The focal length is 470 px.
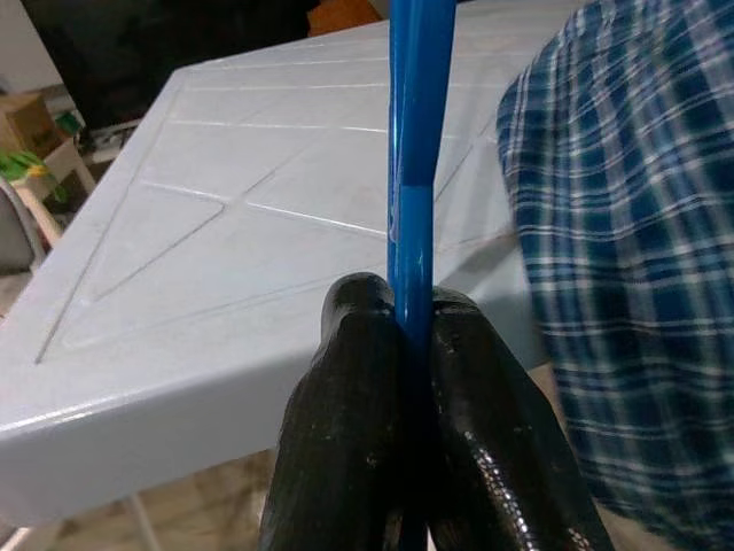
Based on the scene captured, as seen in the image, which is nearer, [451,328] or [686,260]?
[451,328]

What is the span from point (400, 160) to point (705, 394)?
11.5 centimetres

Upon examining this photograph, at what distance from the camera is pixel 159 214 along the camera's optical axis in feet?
0.902

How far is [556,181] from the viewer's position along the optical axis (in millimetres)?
188

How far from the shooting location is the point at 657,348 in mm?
139

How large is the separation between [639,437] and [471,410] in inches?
4.24

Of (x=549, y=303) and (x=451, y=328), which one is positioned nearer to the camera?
(x=451, y=328)

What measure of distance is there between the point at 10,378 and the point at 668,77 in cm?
26.3

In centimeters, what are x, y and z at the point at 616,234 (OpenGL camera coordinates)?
(8.1, 1.4, -15.4)

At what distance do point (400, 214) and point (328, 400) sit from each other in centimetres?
3.5

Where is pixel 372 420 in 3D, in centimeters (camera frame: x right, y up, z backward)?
(0.0, -1.8, -5.8)

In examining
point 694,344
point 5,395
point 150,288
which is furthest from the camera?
point 150,288

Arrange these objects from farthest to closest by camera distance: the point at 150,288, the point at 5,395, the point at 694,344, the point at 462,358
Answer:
the point at 150,288 > the point at 5,395 > the point at 694,344 > the point at 462,358

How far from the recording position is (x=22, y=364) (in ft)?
0.594

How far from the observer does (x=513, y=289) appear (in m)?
0.167

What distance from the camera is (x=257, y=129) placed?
15.05 inches

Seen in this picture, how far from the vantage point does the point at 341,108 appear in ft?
1.270

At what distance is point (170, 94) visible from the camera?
2.005ft

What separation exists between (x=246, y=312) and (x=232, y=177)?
0.149 meters

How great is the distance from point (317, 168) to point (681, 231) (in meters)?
0.202

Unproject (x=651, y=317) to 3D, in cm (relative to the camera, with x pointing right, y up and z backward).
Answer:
(8.4, -1.2, -14.0)

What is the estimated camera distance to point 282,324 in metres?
0.172
